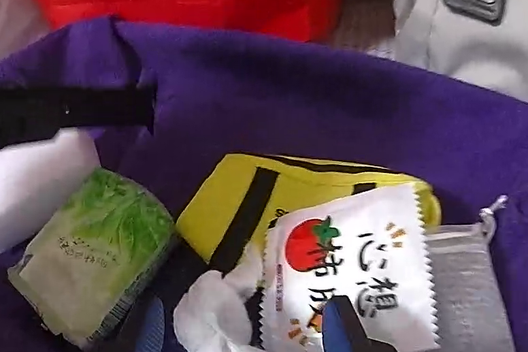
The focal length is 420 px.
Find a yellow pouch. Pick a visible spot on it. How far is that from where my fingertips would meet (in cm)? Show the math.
Where the fingertips would meet: pixel (246, 313), depth ~ 12.9 cm
Yellow pouch: pixel (234, 199), depth ~ 18.5 cm
Forward = object depth - fingertip depth = 18.5 - 12.9 = 5.6 cm
Right of the fingertips ~ -0.5 cm
Down from the fingertips ~ -3.6 cm
Distance = sqrt(forward**2 + right**2 + down**2) = sqrt(5.6**2 + (-0.5)**2 + (-3.6)**2) = 6.7 cm
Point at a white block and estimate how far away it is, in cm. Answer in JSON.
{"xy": [9, 178], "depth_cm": 20.5}
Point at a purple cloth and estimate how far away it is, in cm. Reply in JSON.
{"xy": [302, 90], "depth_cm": 23.4}
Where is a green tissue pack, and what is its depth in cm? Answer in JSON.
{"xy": [97, 252], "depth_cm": 17.9}
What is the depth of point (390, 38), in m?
0.27
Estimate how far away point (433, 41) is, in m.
0.20
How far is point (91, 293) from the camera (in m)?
0.17
